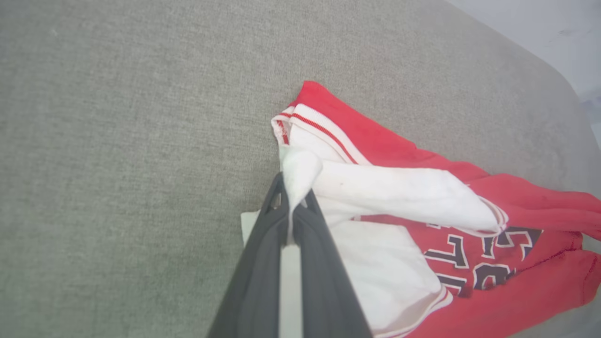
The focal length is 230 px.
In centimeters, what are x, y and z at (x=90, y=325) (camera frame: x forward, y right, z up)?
(11.1, -10.7, -8.6)

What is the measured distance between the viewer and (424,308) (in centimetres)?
15.5

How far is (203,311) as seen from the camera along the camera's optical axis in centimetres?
13.0

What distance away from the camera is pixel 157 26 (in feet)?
0.543

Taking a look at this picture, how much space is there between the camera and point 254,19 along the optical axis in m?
0.197

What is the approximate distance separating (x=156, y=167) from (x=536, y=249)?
0.361 m

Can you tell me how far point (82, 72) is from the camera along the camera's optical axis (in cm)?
14.1

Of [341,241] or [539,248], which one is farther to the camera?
[539,248]

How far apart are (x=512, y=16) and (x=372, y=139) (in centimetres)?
66.9

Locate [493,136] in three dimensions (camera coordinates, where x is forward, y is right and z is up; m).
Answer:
(0.265, 0.230, 0.026)

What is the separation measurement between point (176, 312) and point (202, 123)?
11.4cm

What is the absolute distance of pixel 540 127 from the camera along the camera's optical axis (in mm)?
318

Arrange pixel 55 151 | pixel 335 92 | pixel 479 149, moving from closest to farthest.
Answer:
pixel 55 151
pixel 335 92
pixel 479 149

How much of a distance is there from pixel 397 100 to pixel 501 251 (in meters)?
0.180

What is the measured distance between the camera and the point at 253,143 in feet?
0.535

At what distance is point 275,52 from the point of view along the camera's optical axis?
7.59 inches

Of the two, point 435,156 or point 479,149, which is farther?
point 479,149
